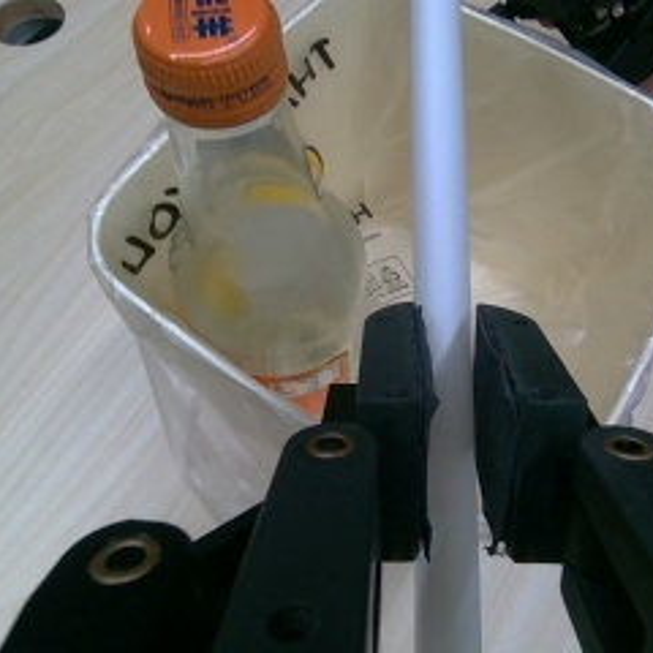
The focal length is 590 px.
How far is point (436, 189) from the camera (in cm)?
11.1
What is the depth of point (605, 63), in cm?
30.9
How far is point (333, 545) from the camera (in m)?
0.056
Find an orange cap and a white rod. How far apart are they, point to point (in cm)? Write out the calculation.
Orange cap: pixel (210, 44), depth ≈ 10.6 cm
White rod: pixel (447, 613), depth ≈ 9.9 cm
Gap in the image plane ≈ 10.8 cm
Depth gap = 10.6 - 9.9 = 0.7 cm
Total distance = √(gap in the image plane² + depth gap²) = √(10.8² + 0.7²) = 10.8 cm
